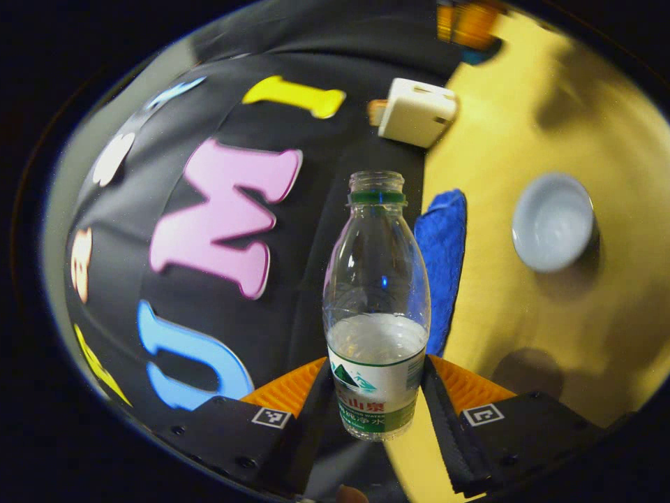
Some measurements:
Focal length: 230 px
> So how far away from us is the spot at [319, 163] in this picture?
Around 53.9 cm.
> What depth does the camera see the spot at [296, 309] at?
Around 47.1 cm.
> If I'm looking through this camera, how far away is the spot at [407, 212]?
Around 57.7 cm.
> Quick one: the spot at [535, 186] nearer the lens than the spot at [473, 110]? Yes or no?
Yes.
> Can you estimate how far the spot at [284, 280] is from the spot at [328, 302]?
Around 38.1 cm.
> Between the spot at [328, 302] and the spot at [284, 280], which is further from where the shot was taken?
The spot at [284, 280].
